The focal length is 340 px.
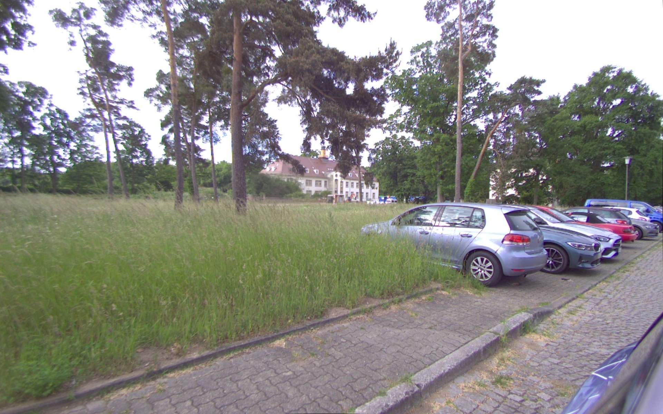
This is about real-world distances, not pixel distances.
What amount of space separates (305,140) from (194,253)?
10805 millimetres

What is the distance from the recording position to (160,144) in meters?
49.3

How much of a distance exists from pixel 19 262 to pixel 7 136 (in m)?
101

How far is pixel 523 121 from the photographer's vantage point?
159 ft

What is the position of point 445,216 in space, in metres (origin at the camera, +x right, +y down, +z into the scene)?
(2.44, 0.26, 7.04)

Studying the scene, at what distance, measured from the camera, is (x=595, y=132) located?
65.7 meters

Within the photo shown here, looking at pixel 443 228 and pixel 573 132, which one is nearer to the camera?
pixel 443 228

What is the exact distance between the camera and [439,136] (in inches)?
2177

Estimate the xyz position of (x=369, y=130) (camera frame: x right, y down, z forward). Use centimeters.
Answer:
(114, -191, 929)

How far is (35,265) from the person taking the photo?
10.8 feet

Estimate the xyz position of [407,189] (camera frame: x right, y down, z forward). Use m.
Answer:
(18.82, -3.05, 79.93)

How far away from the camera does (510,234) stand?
599 cm

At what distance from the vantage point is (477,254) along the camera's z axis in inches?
249

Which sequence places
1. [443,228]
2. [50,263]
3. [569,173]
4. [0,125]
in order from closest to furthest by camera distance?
[50,263], [443,228], [569,173], [0,125]

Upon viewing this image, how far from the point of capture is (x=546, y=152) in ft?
206

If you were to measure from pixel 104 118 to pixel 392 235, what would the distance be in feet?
174

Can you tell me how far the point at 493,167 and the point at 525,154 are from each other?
13.7 meters

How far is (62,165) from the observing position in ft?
260

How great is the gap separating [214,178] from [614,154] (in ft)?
214

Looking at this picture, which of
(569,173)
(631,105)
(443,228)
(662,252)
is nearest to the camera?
(443,228)

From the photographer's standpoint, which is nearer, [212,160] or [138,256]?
[138,256]

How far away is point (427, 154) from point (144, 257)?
184 feet

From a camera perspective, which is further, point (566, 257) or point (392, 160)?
point (392, 160)
